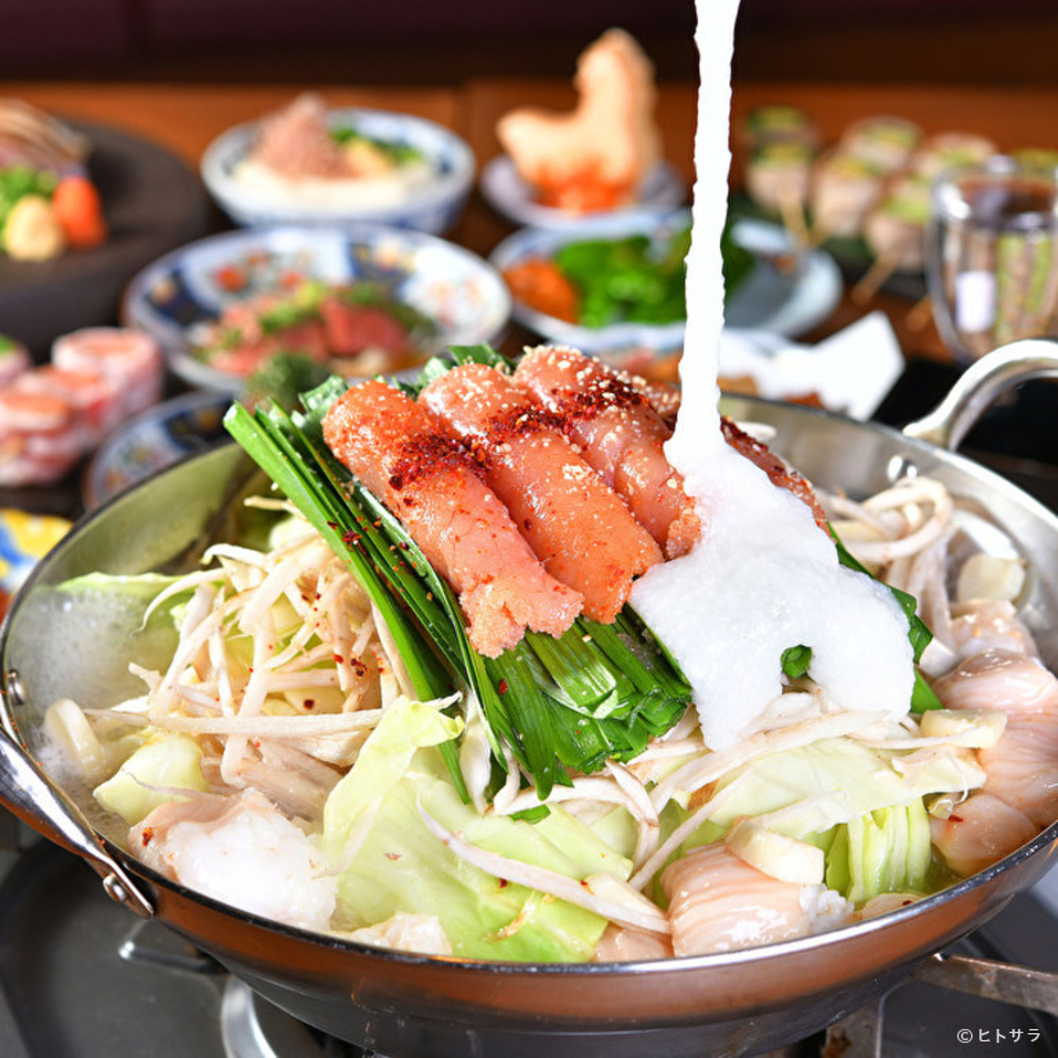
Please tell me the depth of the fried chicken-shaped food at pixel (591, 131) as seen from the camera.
105.2cm
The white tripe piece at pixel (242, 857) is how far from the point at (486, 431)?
12.3cm
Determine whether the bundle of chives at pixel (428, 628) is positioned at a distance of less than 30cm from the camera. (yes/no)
No
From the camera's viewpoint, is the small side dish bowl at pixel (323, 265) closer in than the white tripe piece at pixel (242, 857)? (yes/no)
No
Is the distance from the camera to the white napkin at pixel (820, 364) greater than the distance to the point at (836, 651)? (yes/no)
Yes
